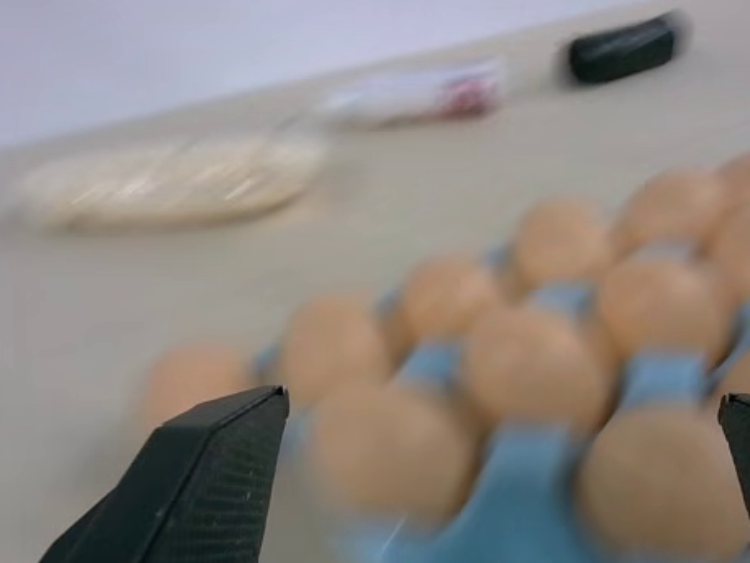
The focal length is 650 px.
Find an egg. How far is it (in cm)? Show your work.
Location: (334, 343)
Opposite edges: (279, 362), (384, 328)
Size in pixels = √((384 - 279)² + (362 - 328)²) = 110 px
Physical size ≈ 3.4 cm
Distance = focal length × physical size / size in pixels = 650 × 3.4 / 110 = 20.1 cm
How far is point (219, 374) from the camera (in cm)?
20.3
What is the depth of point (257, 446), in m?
0.090
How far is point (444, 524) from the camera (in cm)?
14.8
